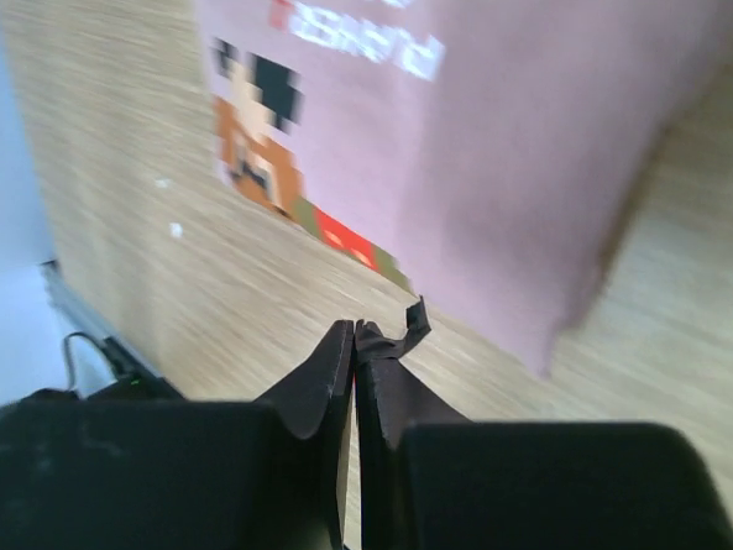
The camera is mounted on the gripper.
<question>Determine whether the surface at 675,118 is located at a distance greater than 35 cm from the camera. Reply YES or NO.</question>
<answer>NO</answer>
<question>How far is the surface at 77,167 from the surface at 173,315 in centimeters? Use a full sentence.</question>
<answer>The distance separating the surface at 77,167 and the surface at 173,315 is roughly 20.2 cm.</answer>
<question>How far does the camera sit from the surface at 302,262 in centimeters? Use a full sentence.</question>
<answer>The image puts the surface at 302,262 at a depth of 32.4 cm.</answer>
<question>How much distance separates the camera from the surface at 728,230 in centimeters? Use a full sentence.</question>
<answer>In this image, the depth of the surface at 728,230 is roughly 16.5 cm.</answer>
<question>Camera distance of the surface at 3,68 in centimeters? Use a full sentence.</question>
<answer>Relative to the camera, the surface at 3,68 sits at a depth of 58.4 cm.</answer>
